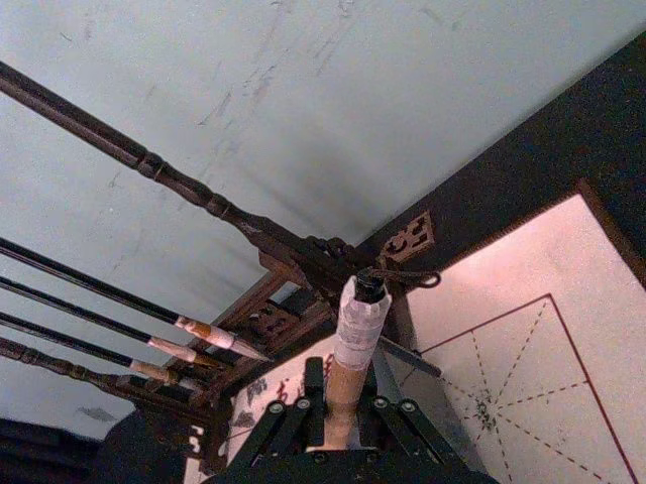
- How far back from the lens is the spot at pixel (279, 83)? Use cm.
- 29.0 cm, roughly.
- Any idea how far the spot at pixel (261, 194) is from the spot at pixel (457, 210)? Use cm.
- The distance is about 17.2 cm.
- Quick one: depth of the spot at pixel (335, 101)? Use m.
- Its depth is about 0.300 m.
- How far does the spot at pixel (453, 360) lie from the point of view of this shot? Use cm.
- Maybe 24.6 cm.
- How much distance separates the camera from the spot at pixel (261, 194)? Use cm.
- The depth is 36.7 cm.
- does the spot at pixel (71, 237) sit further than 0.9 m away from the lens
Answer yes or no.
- No
